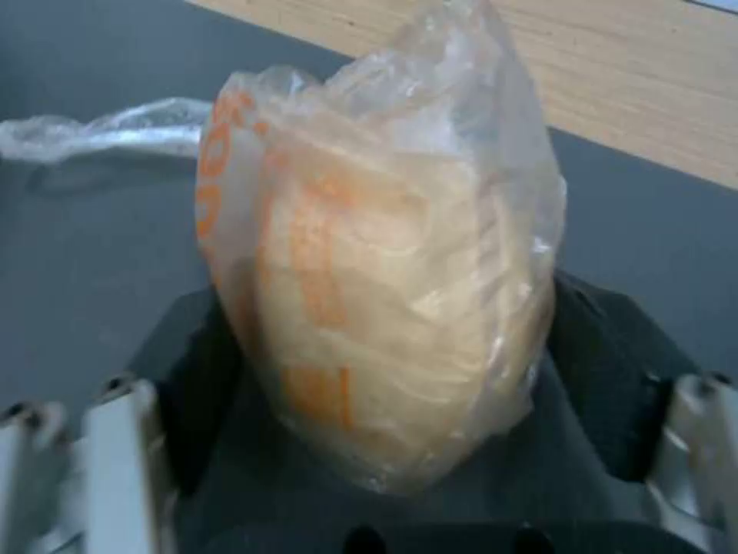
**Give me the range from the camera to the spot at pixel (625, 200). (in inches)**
6.6 in, roughly.

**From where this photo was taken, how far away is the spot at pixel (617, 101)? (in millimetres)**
219 mm from the camera.

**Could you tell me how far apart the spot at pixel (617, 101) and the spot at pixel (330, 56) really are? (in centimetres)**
The distance is about 16.8 cm.

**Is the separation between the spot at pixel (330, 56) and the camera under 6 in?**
no

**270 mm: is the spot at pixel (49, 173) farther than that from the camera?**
no

